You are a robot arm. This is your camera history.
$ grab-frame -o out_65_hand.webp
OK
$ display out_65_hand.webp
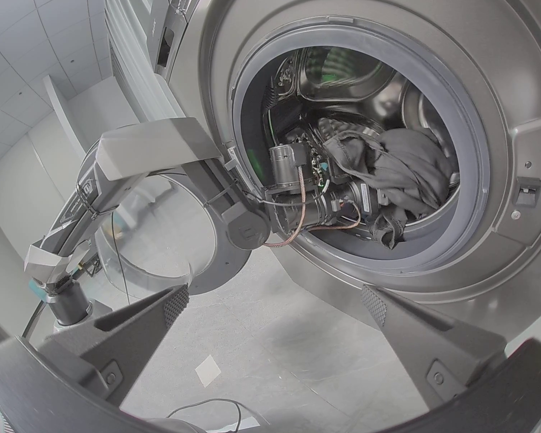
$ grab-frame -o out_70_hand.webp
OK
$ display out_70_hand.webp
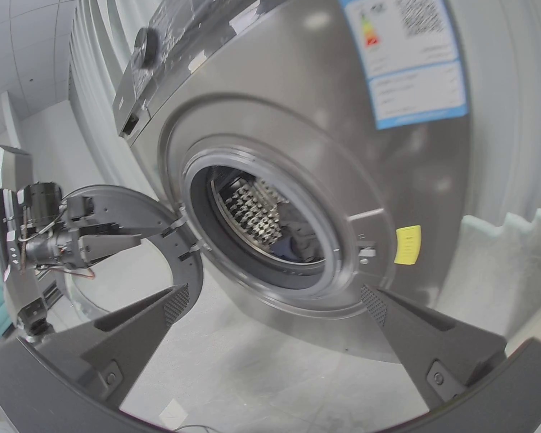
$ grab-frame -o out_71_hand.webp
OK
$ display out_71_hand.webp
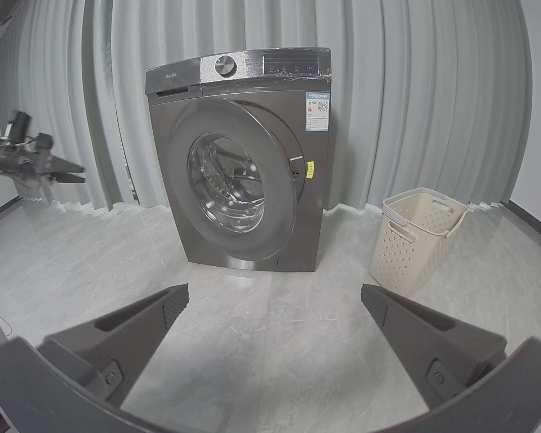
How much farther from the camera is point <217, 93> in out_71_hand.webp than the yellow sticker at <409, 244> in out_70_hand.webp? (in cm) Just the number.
29.1

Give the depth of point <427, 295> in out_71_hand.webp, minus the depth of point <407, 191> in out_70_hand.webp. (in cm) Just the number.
49.4

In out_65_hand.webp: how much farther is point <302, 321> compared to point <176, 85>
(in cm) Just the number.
26.9

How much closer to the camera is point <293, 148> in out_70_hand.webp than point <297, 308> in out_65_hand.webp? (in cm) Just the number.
41.9

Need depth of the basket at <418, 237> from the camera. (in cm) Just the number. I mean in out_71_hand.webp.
49.9

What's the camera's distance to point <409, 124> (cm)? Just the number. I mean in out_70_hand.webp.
10.3

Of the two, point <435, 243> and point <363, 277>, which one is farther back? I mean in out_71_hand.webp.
point <363, 277>

